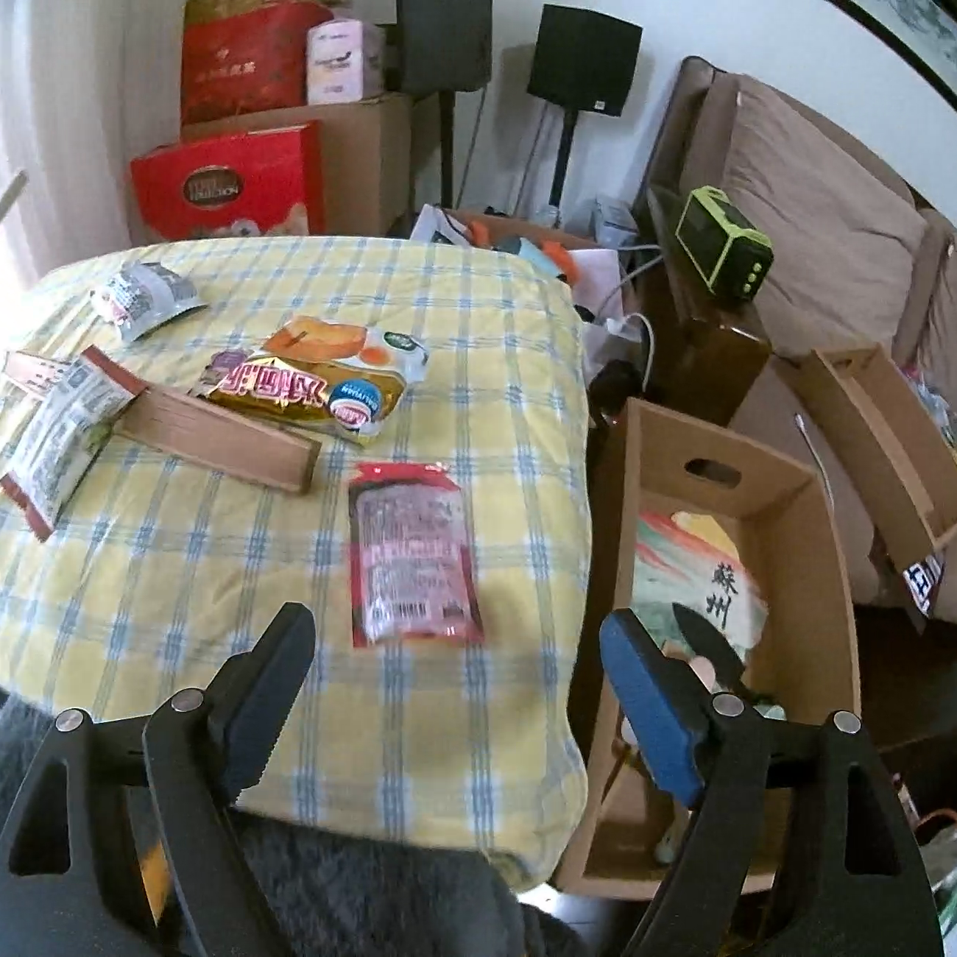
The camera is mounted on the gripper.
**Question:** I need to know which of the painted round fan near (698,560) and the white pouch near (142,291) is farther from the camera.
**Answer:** The painted round fan.

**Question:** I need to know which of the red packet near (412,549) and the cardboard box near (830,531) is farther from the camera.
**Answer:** The cardboard box.

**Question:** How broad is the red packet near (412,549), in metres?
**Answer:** About 0.049 m, judging by the image.

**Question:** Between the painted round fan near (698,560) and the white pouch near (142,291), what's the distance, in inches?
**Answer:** Roughly 21.1 in in a straight line.

